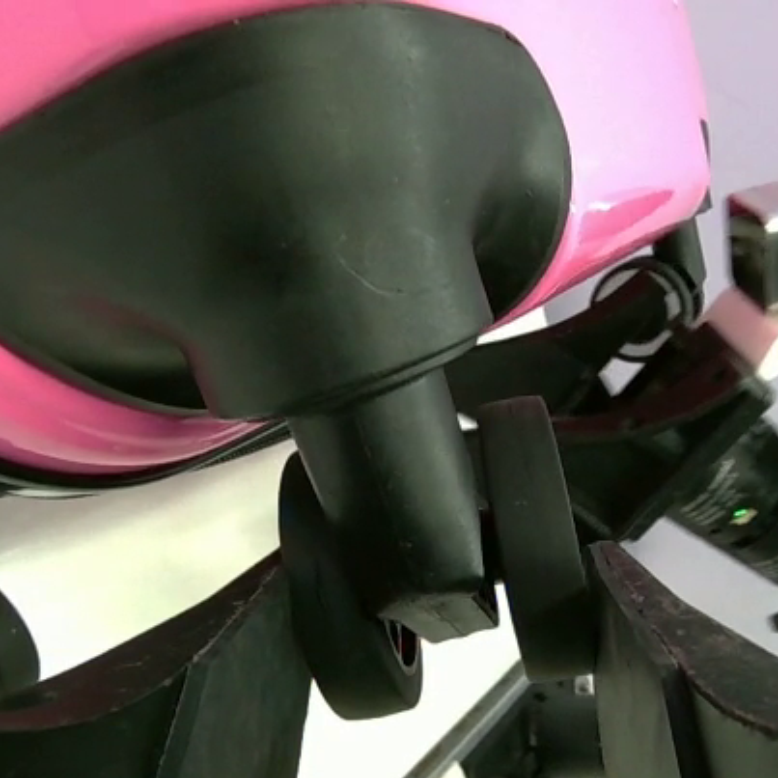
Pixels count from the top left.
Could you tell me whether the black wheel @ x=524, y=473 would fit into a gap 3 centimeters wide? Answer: yes
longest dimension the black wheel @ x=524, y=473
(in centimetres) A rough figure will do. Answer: 5 centimeters
